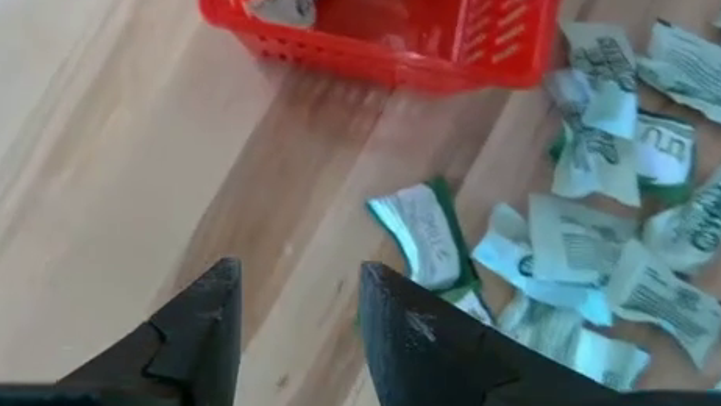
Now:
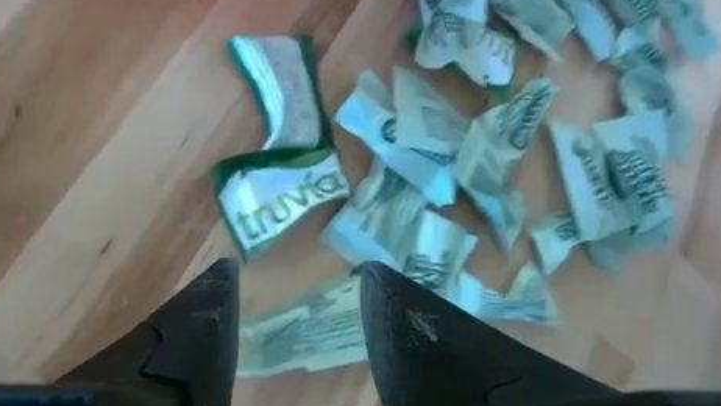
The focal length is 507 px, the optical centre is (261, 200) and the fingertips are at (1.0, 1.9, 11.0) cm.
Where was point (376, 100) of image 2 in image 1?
[509, 239]
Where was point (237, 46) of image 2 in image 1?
[374, 206]
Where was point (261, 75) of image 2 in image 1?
[398, 228]
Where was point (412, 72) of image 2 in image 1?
[551, 199]
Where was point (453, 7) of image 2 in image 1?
[596, 121]
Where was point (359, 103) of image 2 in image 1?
[492, 244]
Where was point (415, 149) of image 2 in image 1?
[556, 281]
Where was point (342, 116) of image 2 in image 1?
[478, 254]
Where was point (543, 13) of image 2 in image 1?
out of view
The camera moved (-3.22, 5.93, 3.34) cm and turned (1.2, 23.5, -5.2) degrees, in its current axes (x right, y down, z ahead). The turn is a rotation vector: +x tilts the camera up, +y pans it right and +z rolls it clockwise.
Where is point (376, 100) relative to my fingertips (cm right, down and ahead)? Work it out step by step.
Same point in image 1: (509, 239)
Lens distortion: small
Corrected for the turn = (509, 239) rotated by (-1.2, -23.5, 5.2) degrees = (280, 257)
Disparity in y = 257 - 100 = 157 px
Pixels from centre = 257 - 200 = 57 px
Depth = (focal length * move down - pixels from centre * move ahead) / disparity = (507 * 5.93 - 57 * 3.34) / 157 = (3006.51 - 190.38) / 157 = 2816.13 / 157 = 17.9 cm
Right of the camera = (x - centre x) * depth / focal length = (376 - 261) * 17.9 / 507 = 4.1 cm
Down from the camera = (y - centre y) * depth / focal length = (100 - 200) * 17.9 / 507 = -3.5 cm
From the fingertips = (right, down, depth) - fingertips = (4.1, -3.5, 17.9) - (1.0, 1.9, 11.0) = (3.1, -5.4, 6.9) cm
Between the fingers? no
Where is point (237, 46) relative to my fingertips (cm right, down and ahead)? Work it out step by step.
Same point in image 1: (374, 206)
Lens distortion: small
Corrected for the turn = (374, 206) rotated by (-1.2, -23.5, 5.2) degrees = (162, 217)
Disparity in y = 217 - 46 = 171 px
Pixels from centre = 217 - 200 = 17 px
Depth = (focal length * move down - pixels from centre * move ahead) / disparity = (507 * 5.93 - 17 * 3.34) / 171 = (3006.51 - 56.78) / 171 = 2949.73 / 171 = 17.2 cm
Right of the camera = (x - centre x) * depth / focal length = (237 - 261) * 17.2 / 507 = -0.8 cm
Down from the camera = (y - centre y) * depth / focal length = (46 - 200) * 17.2 / 507 = -5.2 cm
From the fingertips = (right, down, depth) - fingertips = (-0.8, -5.2, 17.2) - (1.0, 1.9, 11.0) = (-1.8, -7.1, 6.2) cm
Between the fingers? no
